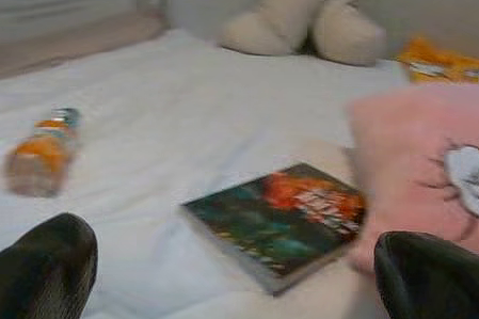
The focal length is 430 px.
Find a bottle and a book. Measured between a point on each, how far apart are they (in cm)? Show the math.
Bottle: at (35, 168), depth: about 46.2 cm
Book: at (288, 221), depth: about 44.4 cm
Difference across the image: about 27.3 cm
Depth difference = 46.2 - 44.4 = 1.8 cm
Distance = sqrt(difference across the image^2 + depth difference^2) = sqrt(27.3^2 + 1.8^2) = 27.4 cm
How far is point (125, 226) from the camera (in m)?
0.437
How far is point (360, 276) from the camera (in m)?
0.394
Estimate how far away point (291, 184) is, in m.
0.512
